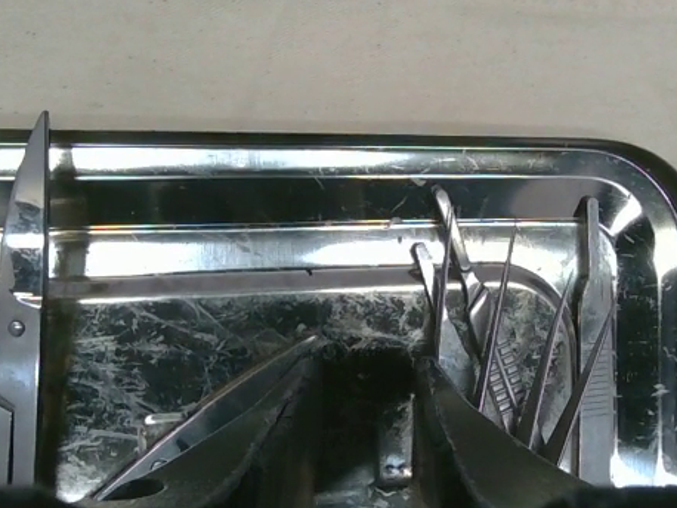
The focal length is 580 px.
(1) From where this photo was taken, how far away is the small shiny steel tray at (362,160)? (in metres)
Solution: roughly 0.151 metres
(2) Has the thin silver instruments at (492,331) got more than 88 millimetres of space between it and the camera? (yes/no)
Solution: yes
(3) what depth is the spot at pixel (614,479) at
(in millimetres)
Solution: roughly 162 millimetres
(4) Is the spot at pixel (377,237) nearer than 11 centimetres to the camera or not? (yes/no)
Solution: no
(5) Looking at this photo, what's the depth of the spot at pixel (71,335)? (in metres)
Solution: roughly 0.145 metres
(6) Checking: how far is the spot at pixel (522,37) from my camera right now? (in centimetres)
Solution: roughly 16.0 centimetres
